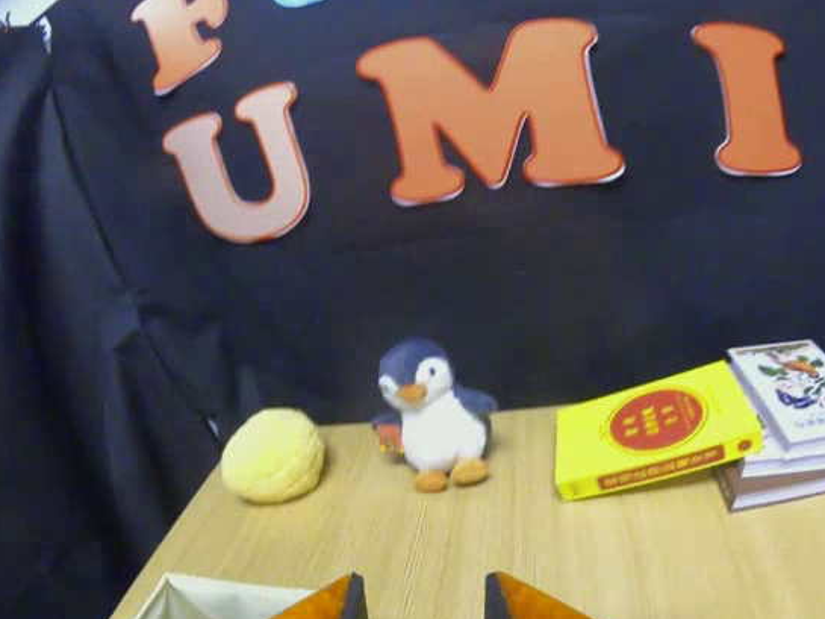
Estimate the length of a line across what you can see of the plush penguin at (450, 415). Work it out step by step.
Physical size ~ 13.4 cm
Edge pixels: (393, 413), (490, 418)
Apparent size = sqrt((490 - 393)**2 + (418 - 413)**2) = 97 px
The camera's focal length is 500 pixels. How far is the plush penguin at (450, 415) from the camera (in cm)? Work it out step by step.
Distance = focal length * physical size / apparent size = 500 * 13.4 / 97 = 69.1 cm
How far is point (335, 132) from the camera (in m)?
0.69
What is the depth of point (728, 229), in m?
0.61
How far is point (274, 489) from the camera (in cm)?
69.7
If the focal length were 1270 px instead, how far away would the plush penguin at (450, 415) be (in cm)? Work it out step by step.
Distance = focal length * physical size / apparent size = 1270 * 13.4 / 97 = 175.4 cm
